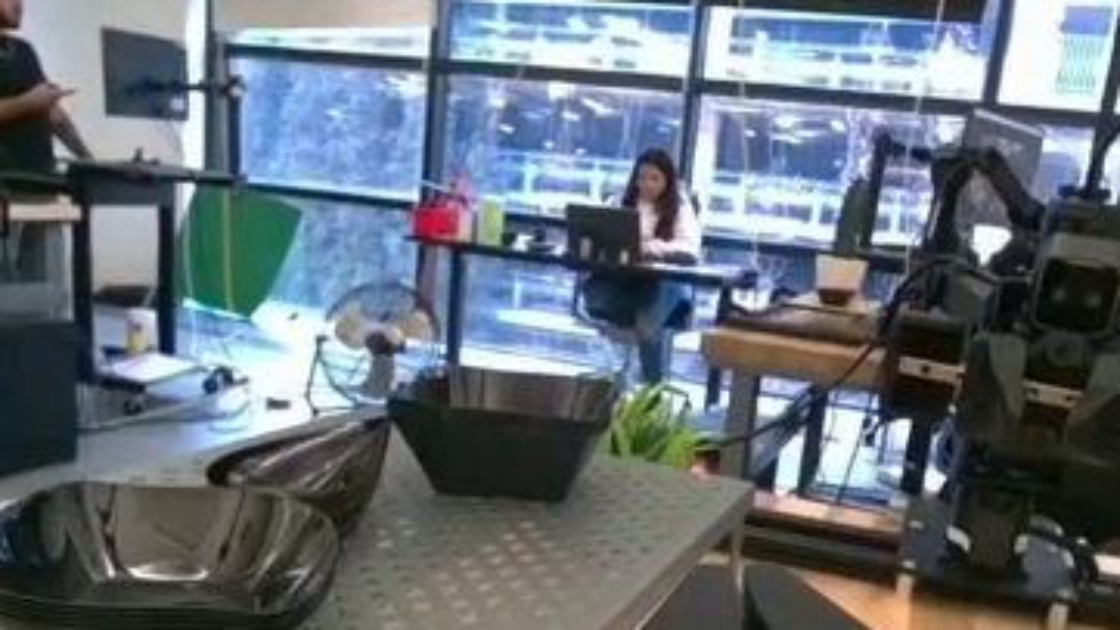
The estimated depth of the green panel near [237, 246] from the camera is 454 cm.
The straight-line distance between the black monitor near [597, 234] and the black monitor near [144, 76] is 179 cm.
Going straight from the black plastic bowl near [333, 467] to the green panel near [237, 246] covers 463 cm.
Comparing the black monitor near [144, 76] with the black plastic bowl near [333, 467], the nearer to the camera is the black plastic bowl.
